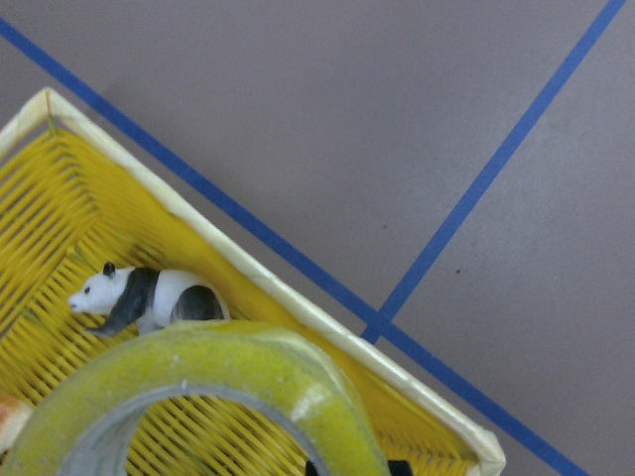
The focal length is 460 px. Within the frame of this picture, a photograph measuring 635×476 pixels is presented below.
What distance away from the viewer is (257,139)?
296mm

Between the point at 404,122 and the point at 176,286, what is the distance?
0.177 m

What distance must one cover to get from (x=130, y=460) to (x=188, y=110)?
0.213m

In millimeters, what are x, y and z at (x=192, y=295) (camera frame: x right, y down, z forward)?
(-65, 31, 240)

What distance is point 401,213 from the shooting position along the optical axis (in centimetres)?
28.9

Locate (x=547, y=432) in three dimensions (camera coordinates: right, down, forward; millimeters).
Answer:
(134, 115, 267)

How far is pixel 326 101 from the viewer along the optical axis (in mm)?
303

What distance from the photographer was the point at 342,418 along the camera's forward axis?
0.121m

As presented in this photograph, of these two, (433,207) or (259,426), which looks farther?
(433,207)

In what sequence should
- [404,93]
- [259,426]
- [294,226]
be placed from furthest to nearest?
[404,93] → [294,226] → [259,426]

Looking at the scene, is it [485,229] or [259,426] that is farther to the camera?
[485,229]

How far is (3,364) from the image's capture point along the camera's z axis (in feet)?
0.856

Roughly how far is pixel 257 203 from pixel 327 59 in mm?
110

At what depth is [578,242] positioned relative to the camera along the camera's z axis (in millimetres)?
289

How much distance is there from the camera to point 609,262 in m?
0.288

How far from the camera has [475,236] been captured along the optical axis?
288 mm

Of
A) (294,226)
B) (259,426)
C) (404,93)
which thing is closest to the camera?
(259,426)

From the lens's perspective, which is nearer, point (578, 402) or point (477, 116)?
point (578, 402)

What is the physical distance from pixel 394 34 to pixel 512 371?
0.232m

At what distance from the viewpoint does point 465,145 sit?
300mm

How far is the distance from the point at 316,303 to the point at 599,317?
175 mm

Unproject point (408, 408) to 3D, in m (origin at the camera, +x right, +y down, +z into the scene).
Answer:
(0.041, 0.078, 0.207)

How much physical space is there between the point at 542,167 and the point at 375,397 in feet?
0.616
